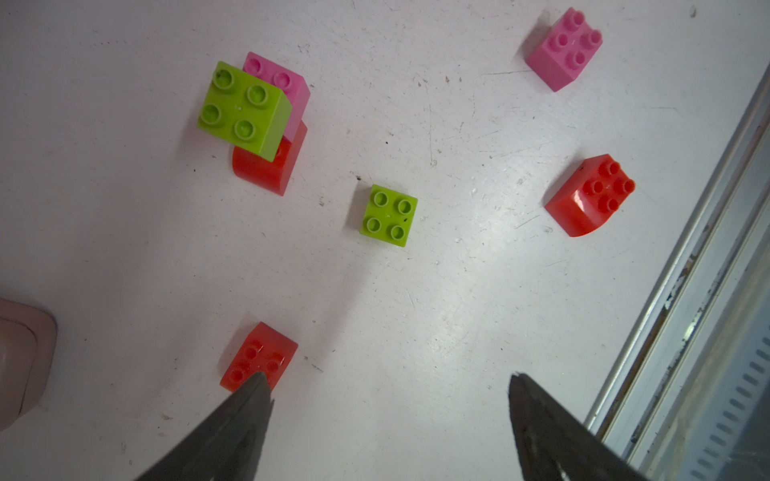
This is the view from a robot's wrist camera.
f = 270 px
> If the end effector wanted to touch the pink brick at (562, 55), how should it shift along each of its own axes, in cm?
right 11.7, up 10.8, forward 14.7
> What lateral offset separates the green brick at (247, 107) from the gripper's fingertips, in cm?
left 6.6
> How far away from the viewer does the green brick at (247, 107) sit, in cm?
12.8
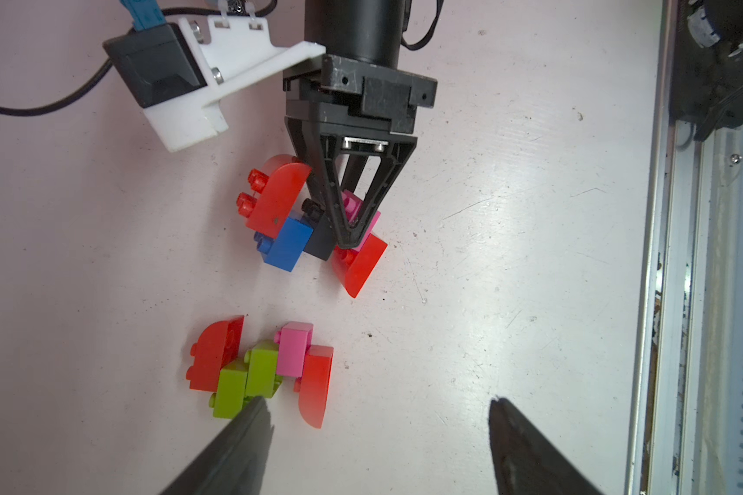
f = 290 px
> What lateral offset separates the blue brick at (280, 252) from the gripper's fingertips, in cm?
left 6.4
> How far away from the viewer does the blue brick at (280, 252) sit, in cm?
19.9
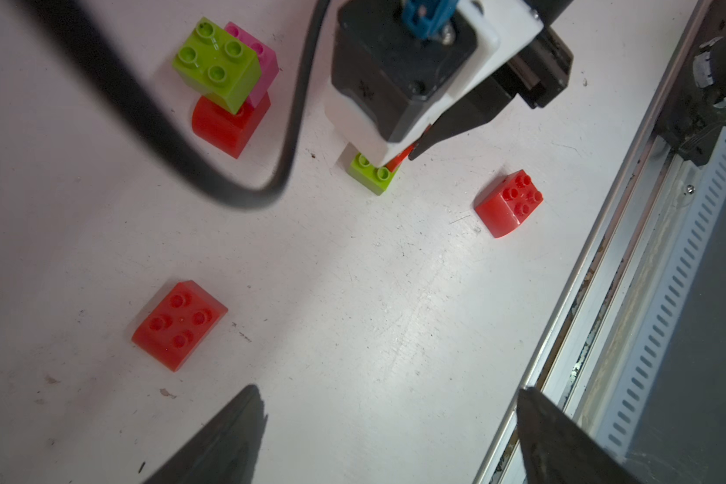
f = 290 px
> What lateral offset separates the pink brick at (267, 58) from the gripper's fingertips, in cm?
left 7.4
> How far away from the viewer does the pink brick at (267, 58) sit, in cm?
18.5
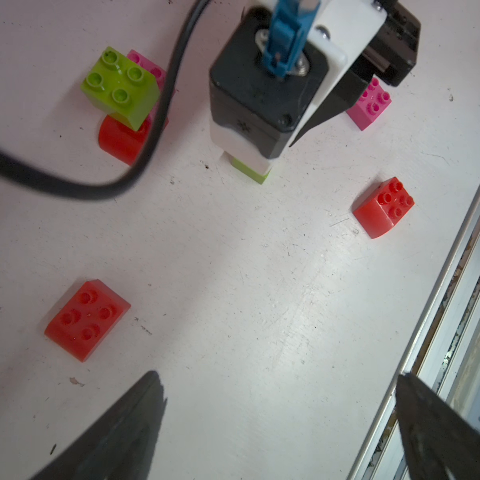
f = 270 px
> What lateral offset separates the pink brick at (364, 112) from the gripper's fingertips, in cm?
right 8.3
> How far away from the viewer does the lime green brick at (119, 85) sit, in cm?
16.4
